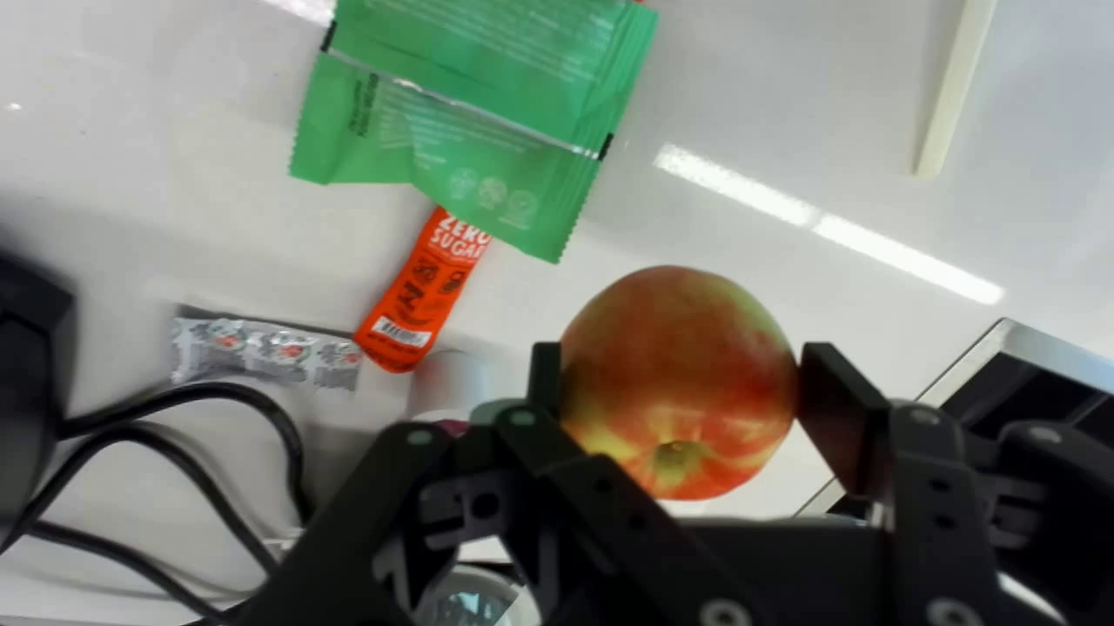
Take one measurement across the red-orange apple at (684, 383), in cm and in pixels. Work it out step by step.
True span ≈ 5.9 cm
Edge pixels: (581, 310), (777, 448)
Span in the image = √((777 - 581)² + (448 - 310)²) = 240 px
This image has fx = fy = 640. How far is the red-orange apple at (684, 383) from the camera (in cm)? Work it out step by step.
Depth = focal length × true span / span in the image = 640 × 5.9 / 240 = 15.7 cm
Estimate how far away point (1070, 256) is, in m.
0.307
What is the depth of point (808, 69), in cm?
23.3
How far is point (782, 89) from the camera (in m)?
0.236
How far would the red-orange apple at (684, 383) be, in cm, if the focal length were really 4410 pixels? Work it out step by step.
Depth = focal length × true span / span in the image = 4410 × 5.9 / 240 = 108.4 cm
